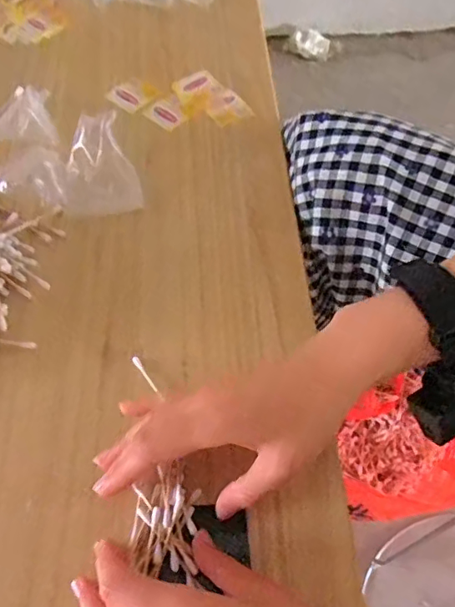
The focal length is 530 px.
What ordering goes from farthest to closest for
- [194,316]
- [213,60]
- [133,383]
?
[213,60] > [194,316] > [133,383]

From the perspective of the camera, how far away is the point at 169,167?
0.508m

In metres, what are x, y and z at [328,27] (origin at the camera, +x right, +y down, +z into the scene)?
(0.374, -0.954, 2.191)

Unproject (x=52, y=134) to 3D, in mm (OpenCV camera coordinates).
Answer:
(-150, -134, 507)

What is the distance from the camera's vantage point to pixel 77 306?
16.19 inches

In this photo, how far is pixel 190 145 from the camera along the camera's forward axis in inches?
20.72

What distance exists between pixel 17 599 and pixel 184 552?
4.02 inches

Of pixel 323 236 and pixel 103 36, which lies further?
pixel 103 36

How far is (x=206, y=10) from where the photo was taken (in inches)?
26.06

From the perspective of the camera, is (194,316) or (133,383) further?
(194,316)

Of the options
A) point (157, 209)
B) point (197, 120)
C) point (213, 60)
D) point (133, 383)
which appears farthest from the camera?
point (213, 60)

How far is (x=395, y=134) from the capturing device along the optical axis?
17.34 inches

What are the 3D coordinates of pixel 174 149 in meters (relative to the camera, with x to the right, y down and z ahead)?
(-0.047, -0.128, 0.523)

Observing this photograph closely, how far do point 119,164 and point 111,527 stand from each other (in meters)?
0.311

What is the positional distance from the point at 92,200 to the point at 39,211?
44mm

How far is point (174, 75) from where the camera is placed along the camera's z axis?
60.3 centimetres

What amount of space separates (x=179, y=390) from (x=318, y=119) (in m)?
0.256

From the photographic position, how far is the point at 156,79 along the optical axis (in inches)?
23.31

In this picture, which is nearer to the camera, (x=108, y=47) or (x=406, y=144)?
(x=406, y=144)

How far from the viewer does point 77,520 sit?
0.311 metres

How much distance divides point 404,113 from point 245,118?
1.405 metres

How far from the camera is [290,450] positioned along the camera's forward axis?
0.906ft

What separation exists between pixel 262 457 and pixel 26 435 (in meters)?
0.171
